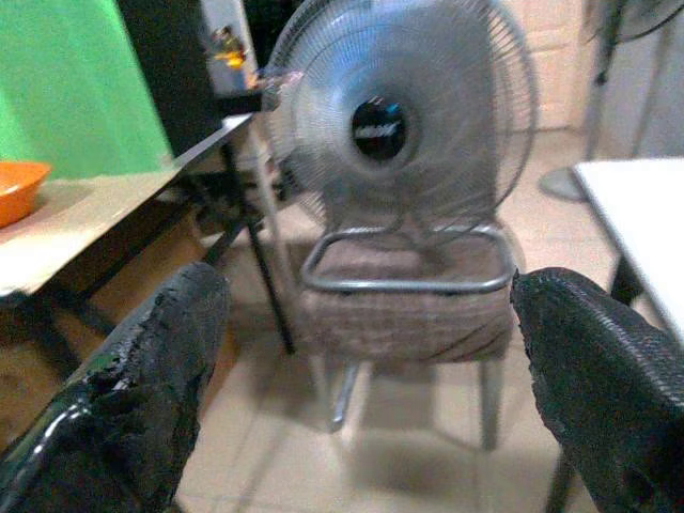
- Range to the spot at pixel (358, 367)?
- ~1171 millimetres
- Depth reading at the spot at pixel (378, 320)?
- ~758 millimetres
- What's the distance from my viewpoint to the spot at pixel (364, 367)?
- ~1165 millimetres
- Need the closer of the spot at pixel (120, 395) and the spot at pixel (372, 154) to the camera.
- the spot at pixel (120, 395)
